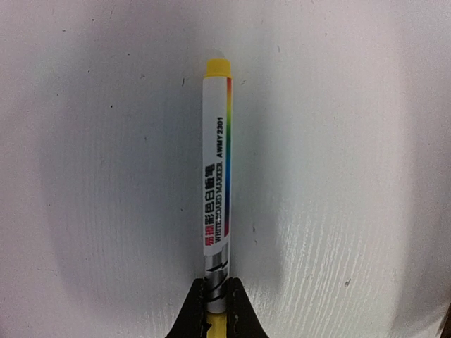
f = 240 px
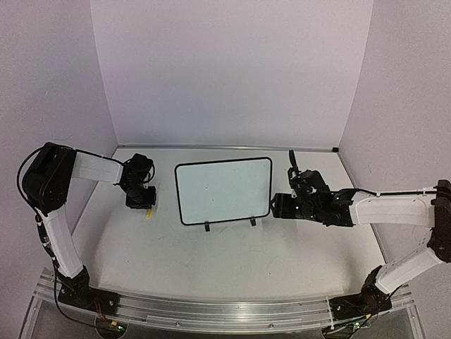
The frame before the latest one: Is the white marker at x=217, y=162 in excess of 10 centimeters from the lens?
no
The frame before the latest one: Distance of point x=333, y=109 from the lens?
9.5 centimeters
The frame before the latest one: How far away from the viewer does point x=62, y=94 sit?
8.6 centimeters
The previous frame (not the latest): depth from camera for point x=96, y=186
9.0 centimeters
